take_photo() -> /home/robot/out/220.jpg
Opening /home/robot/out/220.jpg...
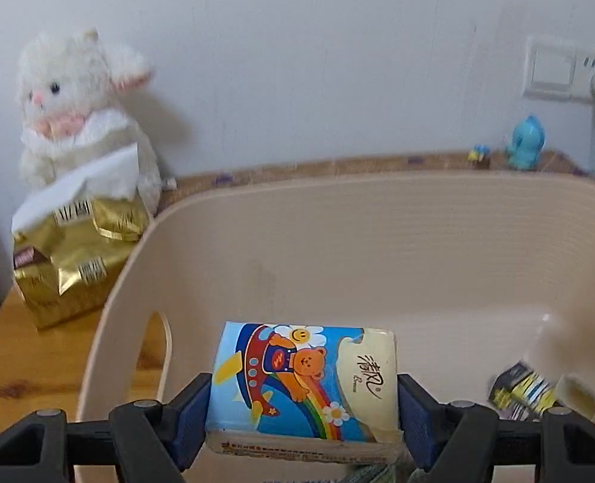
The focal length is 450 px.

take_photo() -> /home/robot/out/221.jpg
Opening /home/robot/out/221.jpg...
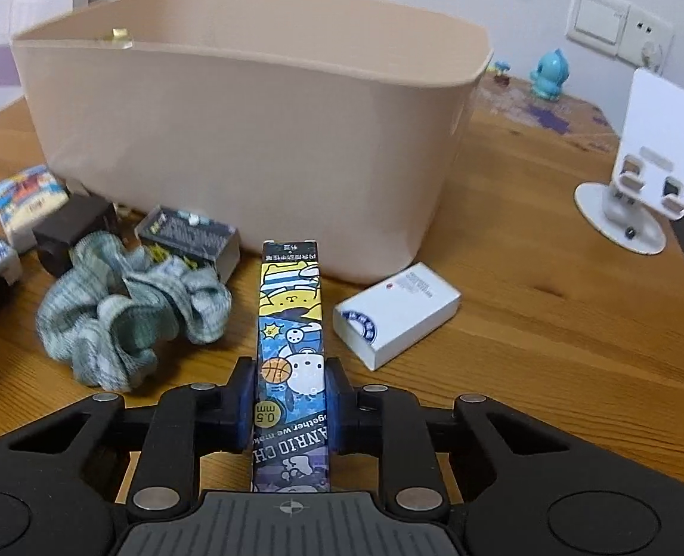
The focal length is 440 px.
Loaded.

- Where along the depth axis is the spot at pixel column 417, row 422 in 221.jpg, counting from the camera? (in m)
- Around 0.084 meters.
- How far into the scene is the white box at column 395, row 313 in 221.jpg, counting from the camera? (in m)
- Around 0.205 meters.
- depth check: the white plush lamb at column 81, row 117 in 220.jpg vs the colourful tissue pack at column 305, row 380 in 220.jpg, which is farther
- The white plush lamb.
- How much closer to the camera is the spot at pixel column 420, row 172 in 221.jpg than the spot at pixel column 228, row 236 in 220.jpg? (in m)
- 0.076 meters.
